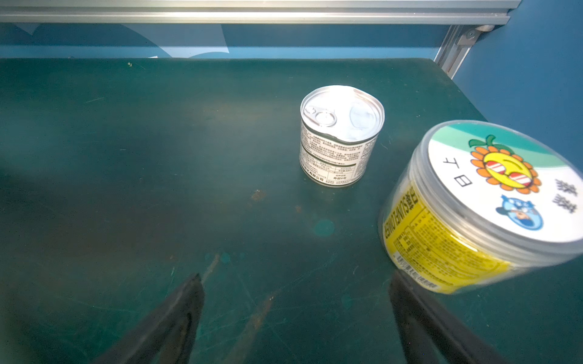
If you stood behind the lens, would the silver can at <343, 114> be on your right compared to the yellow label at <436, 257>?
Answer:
no
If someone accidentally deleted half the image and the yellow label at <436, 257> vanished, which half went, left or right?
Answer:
right
